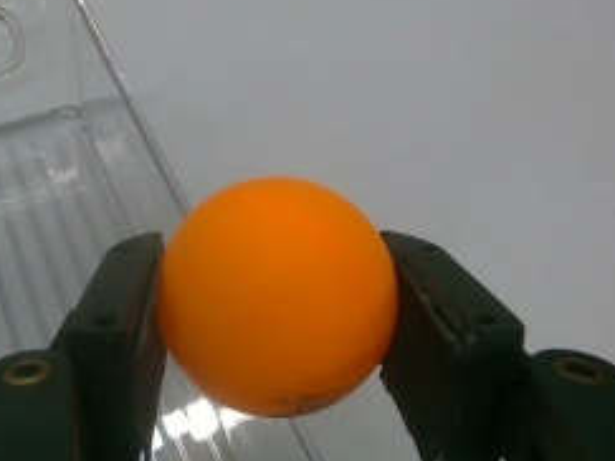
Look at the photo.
Point <444, 77> vs point <122, 290>: is the first one farther from the camera? (Y/N)

Y

How far is point <601, 241> from where the picture was taken in cm? Round it. Reply in plain English.

Close to 28 cm.

If you stretched a string from point <451, 163> straight to point <122, 290>, how long would it be in cm? Round it. Reply in plain English.

Straight line: 23 cm.

What distance separates point <565, 105> from the camera in cm? Round it. Reply in plain English.

Estimated at 33 cm.

Measured from the camera, is point <173, 214> farther than point <360, 122>? (Y/N)

N

What's the 3D distance point <360, 122> to point <173, 214> in cm? Round it. Reply in plain English.

Roughly 11 cm in a straight line.

does the camera sit more than 15 cm from point <451, 163>
(Y/N)

Y

Point <444, 77> is how far from point <601, 241> in cm? Round it. Reply in plain English.

Best guess: 12 cm.

